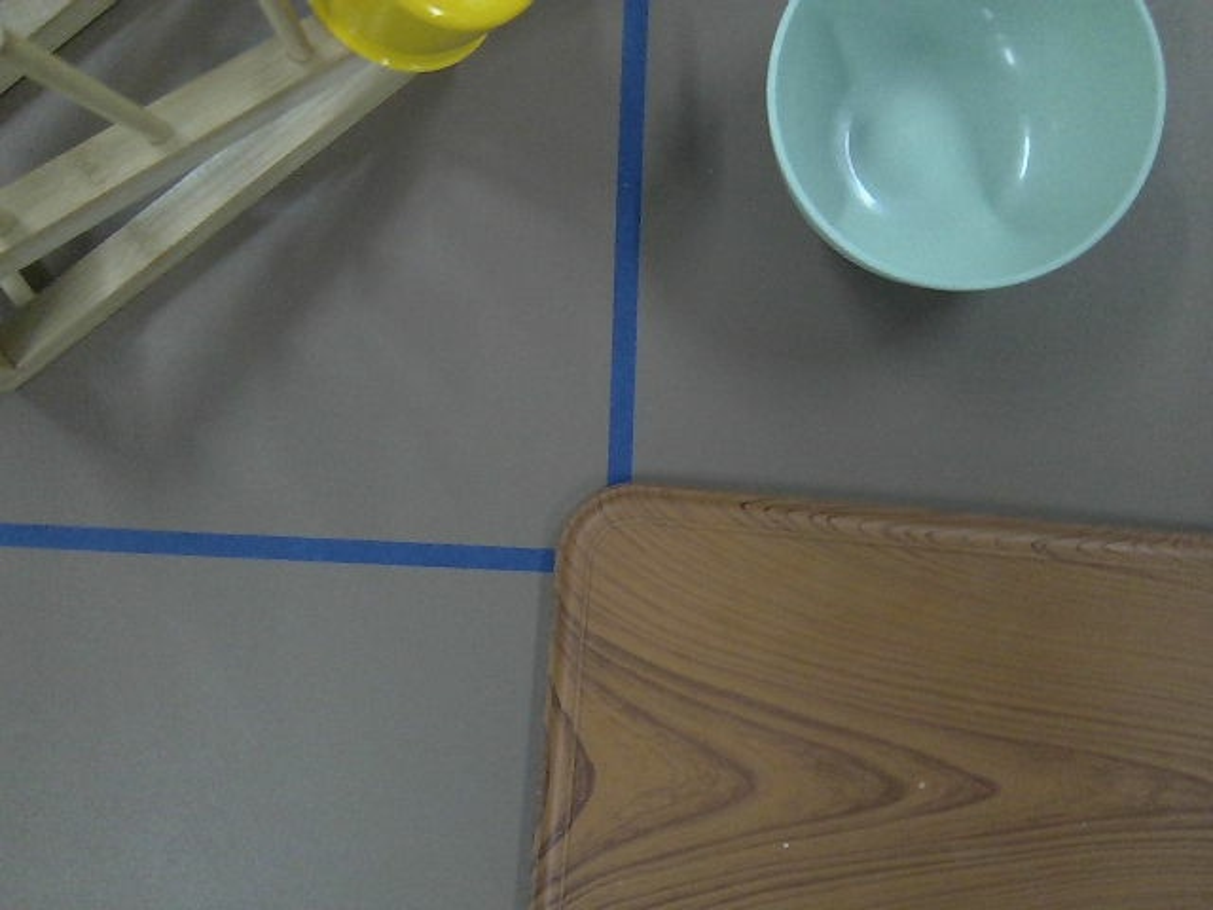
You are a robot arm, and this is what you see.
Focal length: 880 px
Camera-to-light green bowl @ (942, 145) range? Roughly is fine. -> approximately 351 mm
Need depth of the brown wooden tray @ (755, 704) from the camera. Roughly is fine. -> approximately 349 mm
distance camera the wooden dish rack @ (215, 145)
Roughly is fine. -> approximately 305 mm
